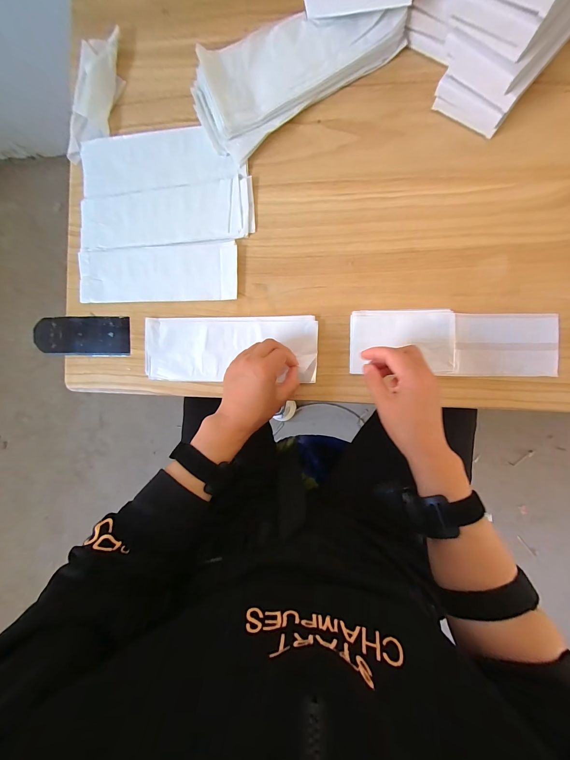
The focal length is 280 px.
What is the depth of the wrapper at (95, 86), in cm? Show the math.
Endpoints: (95, 39), (77, 163)
Actual span ≈ 18.7 cm
Apparent span = √((95 − 77)² + (163 − 39)²) = 125 px
Depth = focal length × actual span / apparent span = 280 × 18.7 / 125 = 41.9 cm
